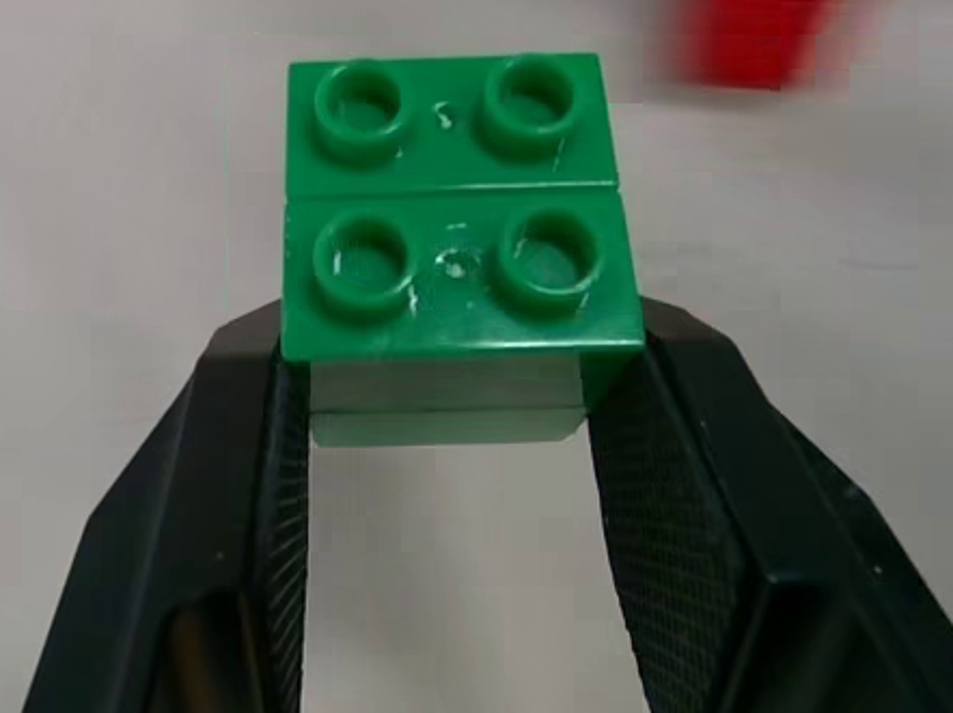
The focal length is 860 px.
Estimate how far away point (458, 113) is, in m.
0.086
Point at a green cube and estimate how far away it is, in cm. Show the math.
Location: (460, 274)
Opposite edges: (285, 251), (628, 244)
Size in pixels = √((628 − 285)² + (251 − 244)²) = 343 px
True size ≈ 3.2 cm
Depth = focal length × true size ÷ size in pixels = 860 × 3.2 ÷ 343 = 8.0 cm
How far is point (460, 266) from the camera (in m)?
0.080
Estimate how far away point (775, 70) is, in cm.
18.3
